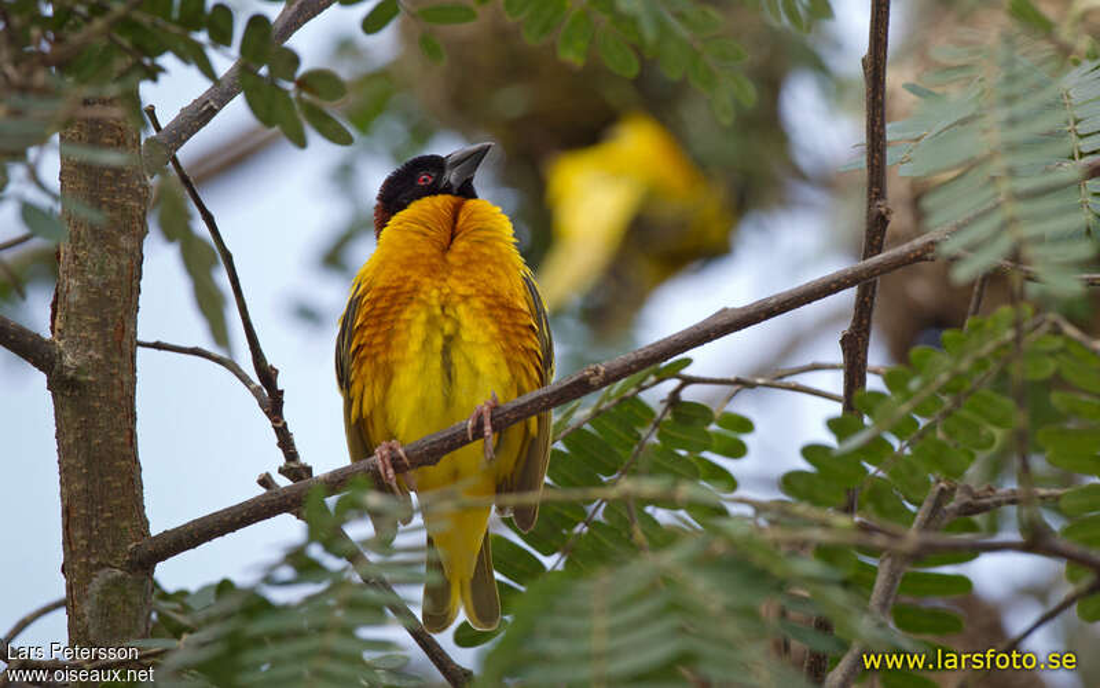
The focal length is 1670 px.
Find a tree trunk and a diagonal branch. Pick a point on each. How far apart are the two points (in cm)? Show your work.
Tree trunk: at (101, 380), depth: about 46.9 cm
Diagonal branch: at (531, 405), depth: about 46.0 cm
Offset in the image plane: about 12.1 cm
Depth offset = 46.9 - 46.0 = 0.9 cm
Total distance = sqrt(offset in the image plane^2 + depth offset^2) = sqrt(12.1^2 + 0.9^2) = 12.1 cm
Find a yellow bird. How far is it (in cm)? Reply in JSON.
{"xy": [447, 366], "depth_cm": 60.9}
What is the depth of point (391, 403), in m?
0.61
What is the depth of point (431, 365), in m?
0.61
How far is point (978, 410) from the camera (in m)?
0.42
